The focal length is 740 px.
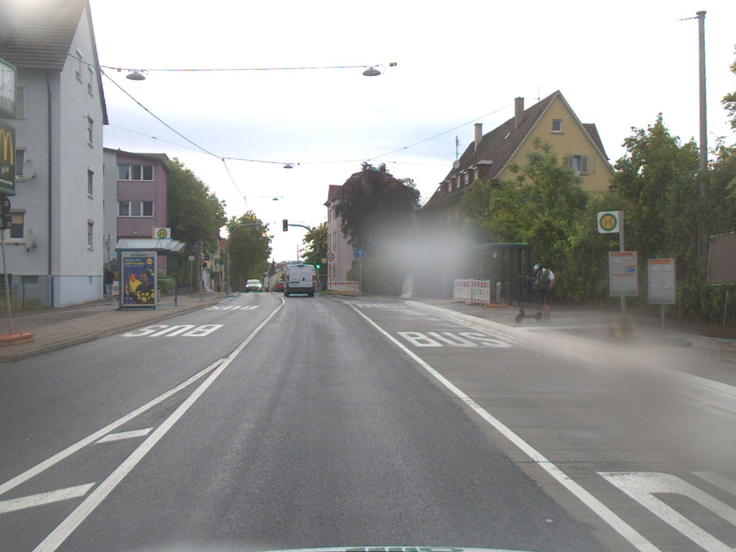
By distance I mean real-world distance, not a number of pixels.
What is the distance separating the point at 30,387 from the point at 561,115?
160ft

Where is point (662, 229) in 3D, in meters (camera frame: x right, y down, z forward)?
(9.63, -1.46, 24.26)

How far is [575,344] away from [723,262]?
6733mm

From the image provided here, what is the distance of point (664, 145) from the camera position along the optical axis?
76.6ft

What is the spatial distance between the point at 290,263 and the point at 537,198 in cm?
1848

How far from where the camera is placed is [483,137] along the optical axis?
69.2 metres

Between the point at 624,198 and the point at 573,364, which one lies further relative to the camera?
the point at 624,198

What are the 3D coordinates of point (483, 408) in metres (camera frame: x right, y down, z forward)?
(1.35, 1.47, 8.67)

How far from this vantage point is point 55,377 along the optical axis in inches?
448

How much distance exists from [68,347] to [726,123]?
48.7 feet

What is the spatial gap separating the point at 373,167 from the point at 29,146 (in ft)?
128

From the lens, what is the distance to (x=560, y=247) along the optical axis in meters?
33.3

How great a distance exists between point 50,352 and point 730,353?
12.6 metres

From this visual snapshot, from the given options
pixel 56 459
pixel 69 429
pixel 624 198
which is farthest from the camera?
pixel 624 198

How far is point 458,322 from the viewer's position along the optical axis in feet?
78.7

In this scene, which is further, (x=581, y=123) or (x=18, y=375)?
(x=581, y=123)

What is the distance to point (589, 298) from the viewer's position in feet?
94.1

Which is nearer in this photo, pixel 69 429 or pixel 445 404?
pixel 69 429

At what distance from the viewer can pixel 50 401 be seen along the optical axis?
30.5 feet

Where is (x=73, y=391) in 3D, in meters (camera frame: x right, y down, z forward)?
(-4.00, 1.50, 10.08)

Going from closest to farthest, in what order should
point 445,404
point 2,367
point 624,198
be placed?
1. point 445,404
2. point 2,367
3. point 624,198

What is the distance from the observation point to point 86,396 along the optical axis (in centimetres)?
966

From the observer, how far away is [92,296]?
39.2 m
